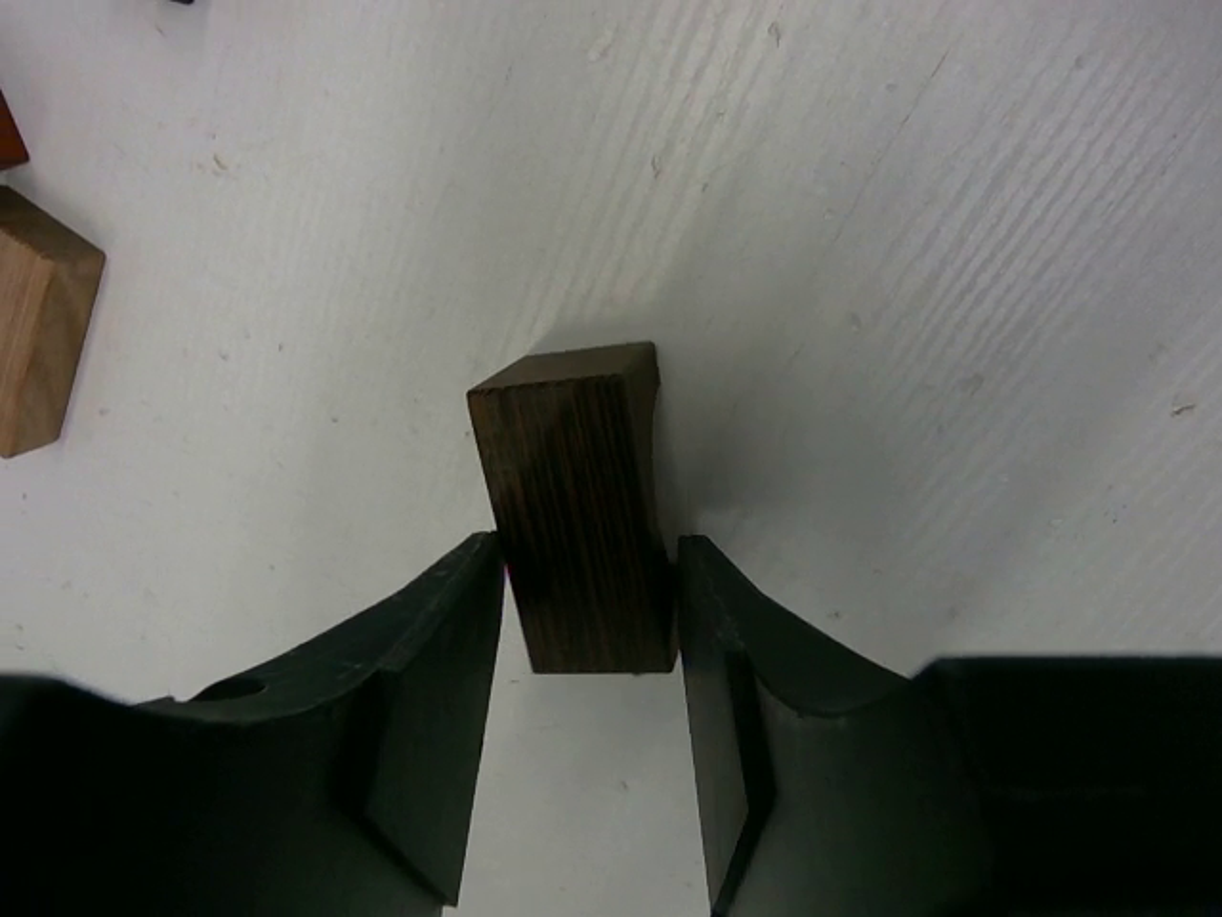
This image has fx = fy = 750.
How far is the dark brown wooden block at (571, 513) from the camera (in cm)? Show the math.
True span ≈ 3.1 cm
Endpoints: (495, 520), (655, 507)
Span in pixels = √((655 - 495)² + (520 - 507)²) = 161 px
Distance = focal length · true span / span in pixels = 750 · 3.1 / 161 = 14.4 cm
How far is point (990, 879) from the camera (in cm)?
3.0
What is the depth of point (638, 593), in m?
0.14
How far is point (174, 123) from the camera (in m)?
0.17
